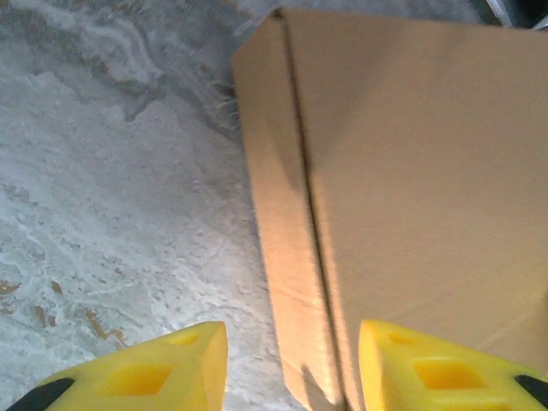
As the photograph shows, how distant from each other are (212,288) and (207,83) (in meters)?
0.08

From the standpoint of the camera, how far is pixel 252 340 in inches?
6.09

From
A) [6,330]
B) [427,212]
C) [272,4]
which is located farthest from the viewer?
[272,4]

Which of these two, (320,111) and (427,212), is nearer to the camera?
(320,111)

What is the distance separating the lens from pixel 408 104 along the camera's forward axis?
0.14 metres

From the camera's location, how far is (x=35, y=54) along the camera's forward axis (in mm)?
124

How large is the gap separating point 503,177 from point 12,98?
19.6cm

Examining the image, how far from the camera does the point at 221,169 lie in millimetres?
151

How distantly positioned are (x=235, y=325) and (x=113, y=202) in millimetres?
67

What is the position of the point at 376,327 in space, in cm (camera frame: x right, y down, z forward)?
(2.3, 2.7, 8.2)

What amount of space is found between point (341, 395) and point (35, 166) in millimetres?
127

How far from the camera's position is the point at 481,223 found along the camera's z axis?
158mm

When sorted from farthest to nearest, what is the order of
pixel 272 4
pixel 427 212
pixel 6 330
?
1. pixel 272 4
2. pixel 427 212
3. pixel 6 330

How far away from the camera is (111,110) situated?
13.3cm

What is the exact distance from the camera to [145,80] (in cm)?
13.9

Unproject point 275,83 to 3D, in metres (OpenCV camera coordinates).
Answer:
(0.001, -0.040, 0.121)

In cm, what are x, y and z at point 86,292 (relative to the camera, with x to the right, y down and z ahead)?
(-6.4, 3.0, 12.8)

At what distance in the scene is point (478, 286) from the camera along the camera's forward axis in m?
0.15

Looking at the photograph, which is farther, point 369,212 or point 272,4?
point 272,4

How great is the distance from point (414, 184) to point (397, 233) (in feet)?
0.07

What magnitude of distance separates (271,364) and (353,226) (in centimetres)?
7.4

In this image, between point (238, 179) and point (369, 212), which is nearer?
point (369, 212)

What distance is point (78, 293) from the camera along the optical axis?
12.7 centimetres
